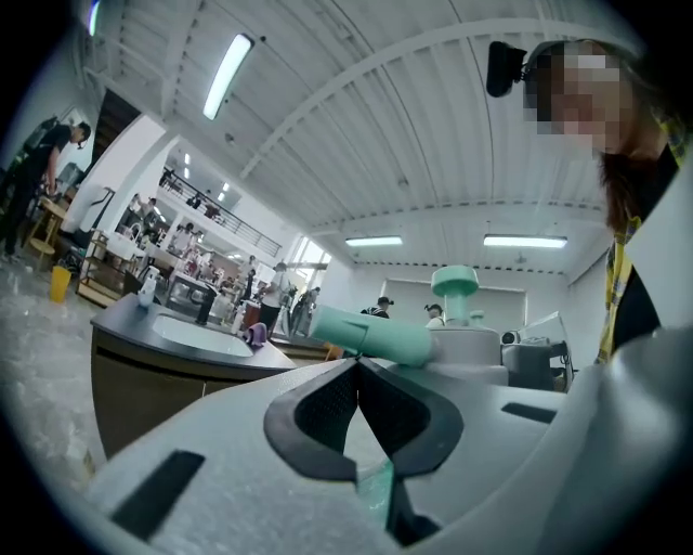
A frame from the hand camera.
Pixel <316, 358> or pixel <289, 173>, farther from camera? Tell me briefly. It's pixel <316, 358>.
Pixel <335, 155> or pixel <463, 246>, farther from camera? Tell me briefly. It's pixel <463, 246>.
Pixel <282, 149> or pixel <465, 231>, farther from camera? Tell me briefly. It's pixel <465, 231>.
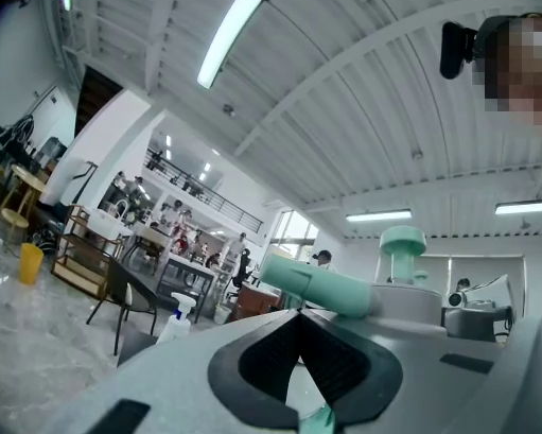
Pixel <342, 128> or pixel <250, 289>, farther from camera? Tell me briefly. It's pixel <250, 289>.
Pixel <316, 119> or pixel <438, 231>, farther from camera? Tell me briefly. It's pixel <438, 231>.
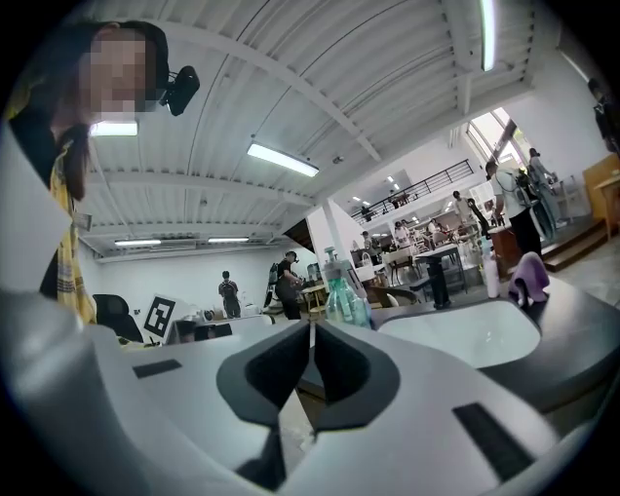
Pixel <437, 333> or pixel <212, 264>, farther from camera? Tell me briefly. It's pixel <212, 264>.
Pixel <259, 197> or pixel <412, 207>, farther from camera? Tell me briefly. It's pixel <412, 207>.
